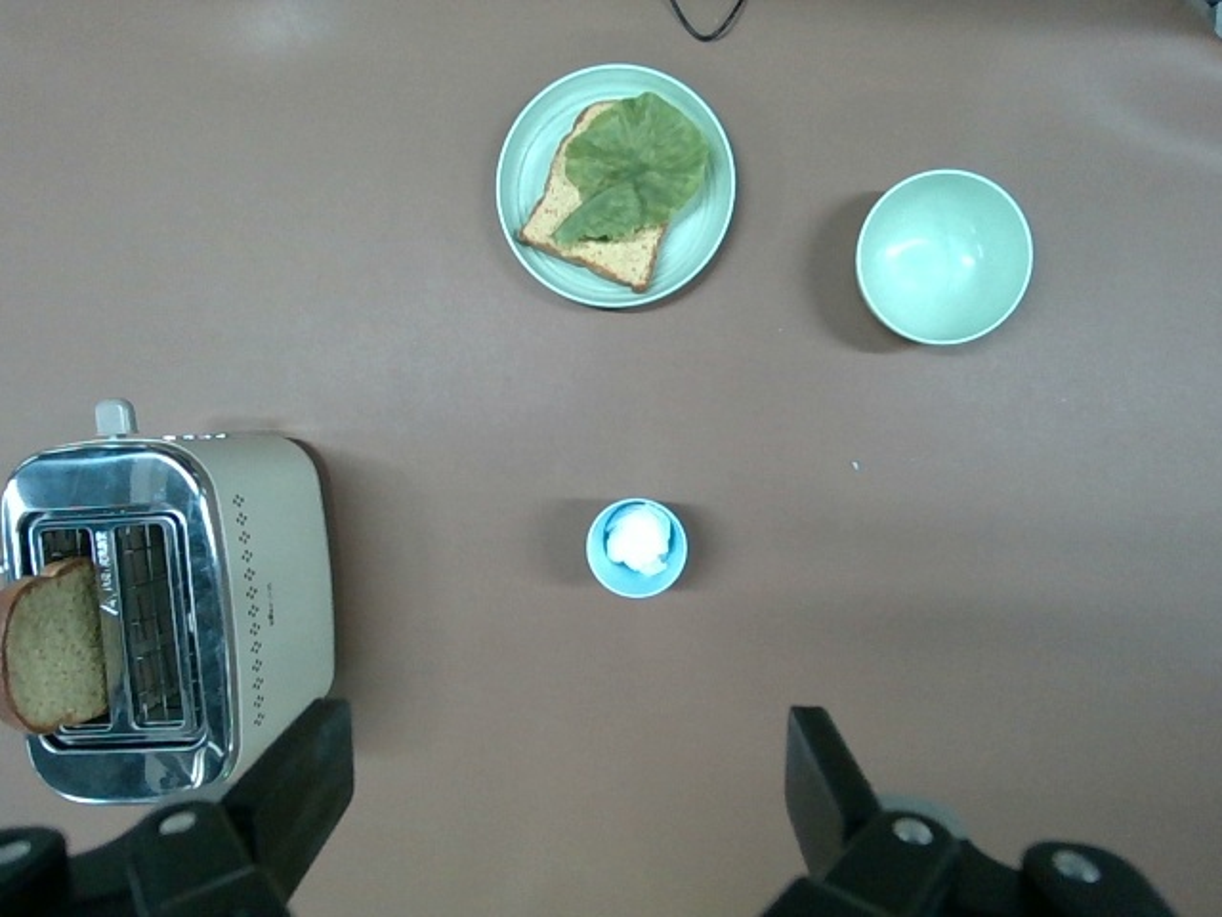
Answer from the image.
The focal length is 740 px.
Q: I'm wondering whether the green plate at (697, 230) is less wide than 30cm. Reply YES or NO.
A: YES.
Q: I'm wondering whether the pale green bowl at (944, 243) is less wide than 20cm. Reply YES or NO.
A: YES.
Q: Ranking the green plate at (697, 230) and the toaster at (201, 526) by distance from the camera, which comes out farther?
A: The green plate.
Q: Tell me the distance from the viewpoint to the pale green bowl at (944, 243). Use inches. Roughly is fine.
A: 24in.
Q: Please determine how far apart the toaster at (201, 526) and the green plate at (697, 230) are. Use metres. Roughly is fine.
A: 0.44m.
